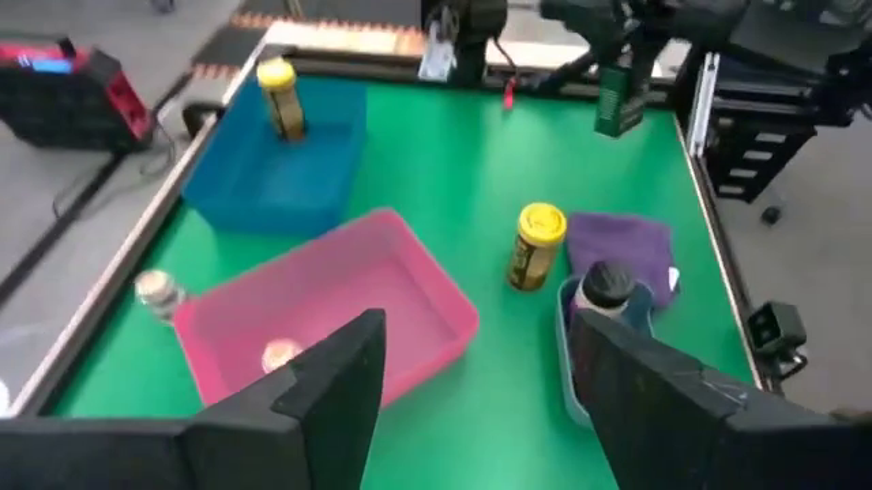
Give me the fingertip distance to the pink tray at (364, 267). 44.8 centimeters
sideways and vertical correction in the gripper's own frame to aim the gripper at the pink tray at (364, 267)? left 10.5 centimeters / down 15.2 centimeters
